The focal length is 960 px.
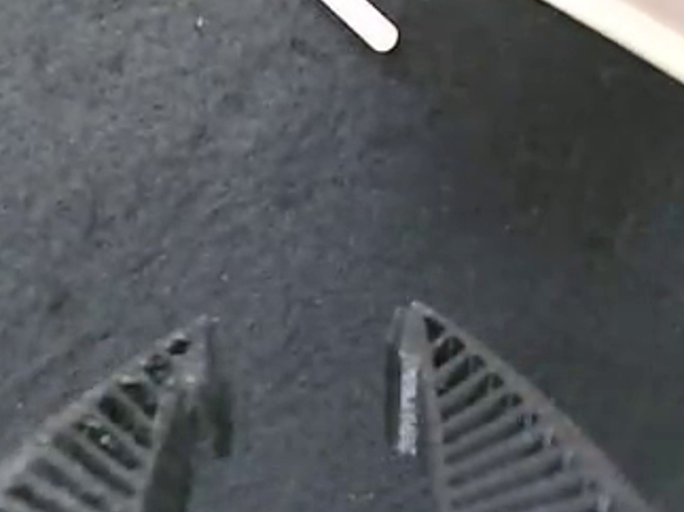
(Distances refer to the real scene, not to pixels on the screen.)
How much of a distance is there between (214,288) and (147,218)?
18 mm

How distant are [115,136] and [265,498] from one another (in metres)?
0.07

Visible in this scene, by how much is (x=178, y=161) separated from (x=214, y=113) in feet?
0.04

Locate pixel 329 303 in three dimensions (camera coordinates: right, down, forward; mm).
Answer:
(-2, 9, 172)

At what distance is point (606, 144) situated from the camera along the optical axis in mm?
186

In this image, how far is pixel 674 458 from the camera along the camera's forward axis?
173 mm

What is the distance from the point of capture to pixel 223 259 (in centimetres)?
17.1

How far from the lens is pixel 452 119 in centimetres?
18.3

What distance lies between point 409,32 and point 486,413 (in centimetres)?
9.4

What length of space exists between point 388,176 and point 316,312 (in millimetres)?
29

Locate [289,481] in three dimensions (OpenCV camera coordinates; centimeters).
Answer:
(-0.9, 3.8, 16.4)

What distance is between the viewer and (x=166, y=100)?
0.18 meters

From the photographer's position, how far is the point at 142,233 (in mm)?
171

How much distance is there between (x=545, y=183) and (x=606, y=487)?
3.47 inches

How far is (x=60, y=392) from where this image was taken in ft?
0.53

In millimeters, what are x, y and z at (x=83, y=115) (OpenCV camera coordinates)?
(-48, -26, 174)

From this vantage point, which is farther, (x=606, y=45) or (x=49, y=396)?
(x=606, y=45)

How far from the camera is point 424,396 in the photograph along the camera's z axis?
0.390 ft

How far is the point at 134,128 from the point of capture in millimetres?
175
